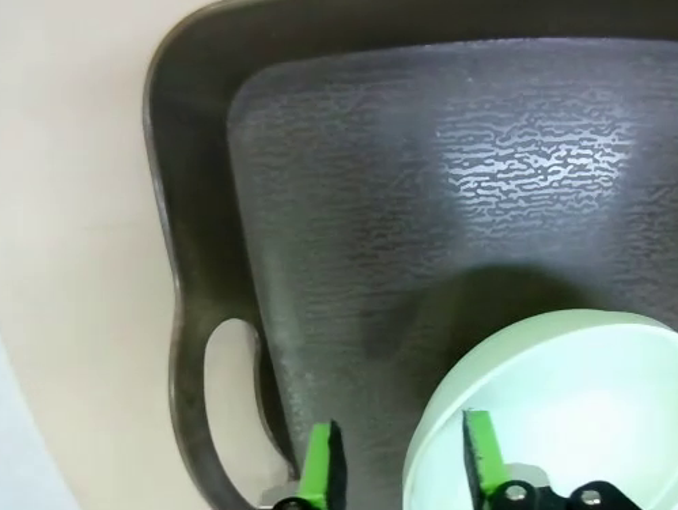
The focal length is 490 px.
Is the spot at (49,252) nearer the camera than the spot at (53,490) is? Yep.
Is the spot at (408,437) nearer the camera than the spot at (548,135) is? Nope.
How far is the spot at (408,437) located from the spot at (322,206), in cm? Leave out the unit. 10.2
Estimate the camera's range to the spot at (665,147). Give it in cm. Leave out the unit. 16.4
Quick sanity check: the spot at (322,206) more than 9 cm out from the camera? Yep.
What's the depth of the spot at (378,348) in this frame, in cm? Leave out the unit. 18.0
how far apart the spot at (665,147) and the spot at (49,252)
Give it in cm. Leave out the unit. 24.1
